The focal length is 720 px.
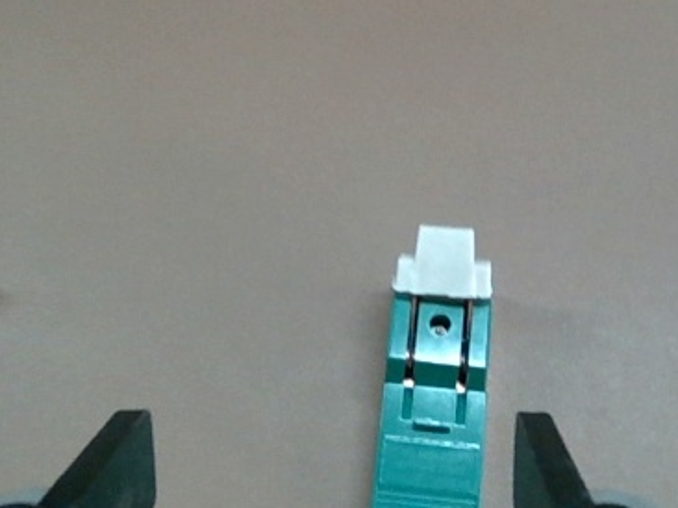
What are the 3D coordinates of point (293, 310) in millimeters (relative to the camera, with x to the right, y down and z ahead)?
(-21, 27, 351)

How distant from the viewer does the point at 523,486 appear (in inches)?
5.65

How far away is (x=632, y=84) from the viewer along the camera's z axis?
14.69 inches

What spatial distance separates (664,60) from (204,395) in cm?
29.7

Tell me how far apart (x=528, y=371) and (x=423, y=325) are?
68 millimetres

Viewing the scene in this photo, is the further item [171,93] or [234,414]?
[171,93]

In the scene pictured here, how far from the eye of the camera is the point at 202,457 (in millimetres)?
332

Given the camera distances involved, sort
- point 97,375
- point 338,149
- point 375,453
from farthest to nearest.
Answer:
point 338,149, point 97,375, point 375,453

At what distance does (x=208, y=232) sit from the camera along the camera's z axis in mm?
370

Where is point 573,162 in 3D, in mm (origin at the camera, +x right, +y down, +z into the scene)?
(121, -48, 362)

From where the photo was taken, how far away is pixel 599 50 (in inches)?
15.05

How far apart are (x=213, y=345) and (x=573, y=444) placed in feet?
0.558

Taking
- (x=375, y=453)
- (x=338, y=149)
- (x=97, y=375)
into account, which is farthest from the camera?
(x=338, y=149)

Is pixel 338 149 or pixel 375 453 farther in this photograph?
pixel 338 149

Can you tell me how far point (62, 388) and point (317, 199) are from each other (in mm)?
150

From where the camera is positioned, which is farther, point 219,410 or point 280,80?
point 280,80

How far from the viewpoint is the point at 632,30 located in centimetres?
38.5

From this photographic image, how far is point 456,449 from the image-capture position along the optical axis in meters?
0.291

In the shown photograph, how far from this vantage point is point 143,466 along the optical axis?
0.155 m

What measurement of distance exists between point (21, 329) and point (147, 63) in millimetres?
158

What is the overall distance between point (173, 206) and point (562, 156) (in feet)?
0.667

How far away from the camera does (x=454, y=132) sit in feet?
1.229

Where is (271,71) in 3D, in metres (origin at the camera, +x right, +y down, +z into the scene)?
(-0.038, -0.103, 0.400)
